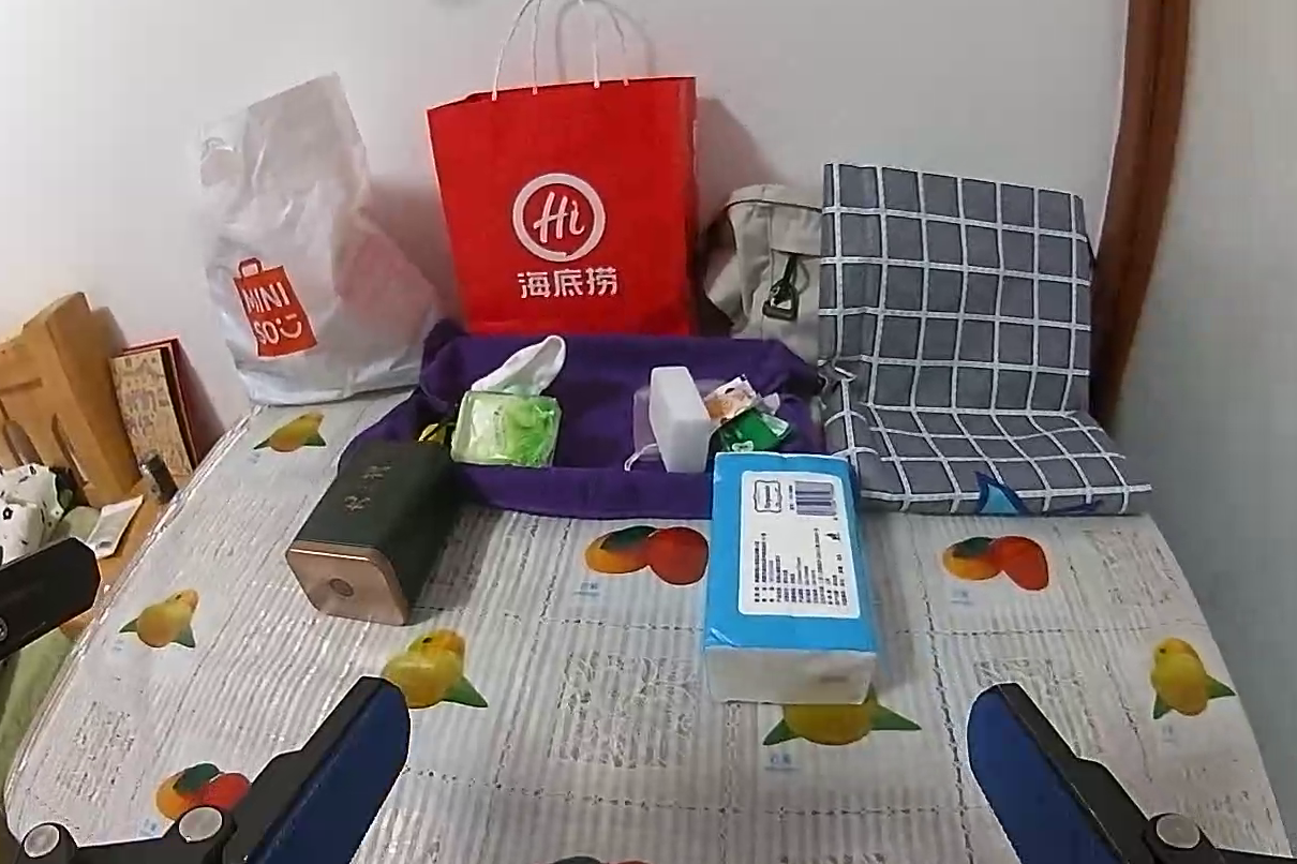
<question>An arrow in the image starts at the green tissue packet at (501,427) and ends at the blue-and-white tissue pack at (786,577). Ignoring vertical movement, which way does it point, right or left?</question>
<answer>Right.</answer>
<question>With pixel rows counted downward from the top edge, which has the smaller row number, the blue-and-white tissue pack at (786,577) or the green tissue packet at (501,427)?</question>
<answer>The green tissue packet.</answer>
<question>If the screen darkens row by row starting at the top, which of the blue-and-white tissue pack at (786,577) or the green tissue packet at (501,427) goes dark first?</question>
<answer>The green tissue packet.</answer>
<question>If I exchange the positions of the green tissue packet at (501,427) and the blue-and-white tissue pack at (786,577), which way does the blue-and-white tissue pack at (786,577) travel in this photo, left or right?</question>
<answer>Left.</answer>
